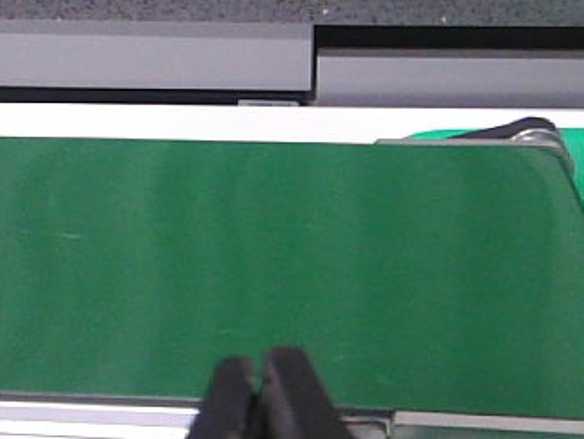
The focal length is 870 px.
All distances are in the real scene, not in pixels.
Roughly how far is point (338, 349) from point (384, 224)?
6.8cm

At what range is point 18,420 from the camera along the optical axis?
252mm

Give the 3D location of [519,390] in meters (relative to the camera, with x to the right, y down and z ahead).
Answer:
(0.063, 0.047, 0.251)

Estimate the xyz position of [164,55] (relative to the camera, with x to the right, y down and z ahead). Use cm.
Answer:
(-8.1, -10.4, 54.8)

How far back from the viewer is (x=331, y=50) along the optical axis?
0.55m

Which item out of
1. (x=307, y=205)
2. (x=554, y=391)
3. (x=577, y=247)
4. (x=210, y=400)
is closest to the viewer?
(x=210, y=400)

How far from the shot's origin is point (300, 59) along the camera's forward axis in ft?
1.79

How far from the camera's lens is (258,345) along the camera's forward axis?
0.874 ft

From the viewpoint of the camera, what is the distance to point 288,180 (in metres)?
0.34

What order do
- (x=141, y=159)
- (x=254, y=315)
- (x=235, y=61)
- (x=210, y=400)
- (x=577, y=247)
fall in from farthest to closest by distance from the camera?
(x=235, y=61) → (x=141, y=159) → (x=577, y=247) → (x=254, y=315) → (x=210, y=400)

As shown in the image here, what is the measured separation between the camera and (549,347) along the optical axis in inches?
10.45

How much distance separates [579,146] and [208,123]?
0.22 metres

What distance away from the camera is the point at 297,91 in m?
0.56

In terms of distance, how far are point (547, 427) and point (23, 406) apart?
14.4cm

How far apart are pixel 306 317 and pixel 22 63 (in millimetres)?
353

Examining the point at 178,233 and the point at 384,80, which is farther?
the point at 384,80

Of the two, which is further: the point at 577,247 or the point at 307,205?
the point at 307,205

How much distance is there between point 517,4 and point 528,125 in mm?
151

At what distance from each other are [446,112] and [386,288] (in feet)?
0.93

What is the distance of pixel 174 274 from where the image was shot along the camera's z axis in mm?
295

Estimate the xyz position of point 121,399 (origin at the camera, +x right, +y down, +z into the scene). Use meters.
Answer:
(-0.049, 0.051, 0.249)

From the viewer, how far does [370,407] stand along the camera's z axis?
245 mm

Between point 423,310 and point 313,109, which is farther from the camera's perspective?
point 313,109
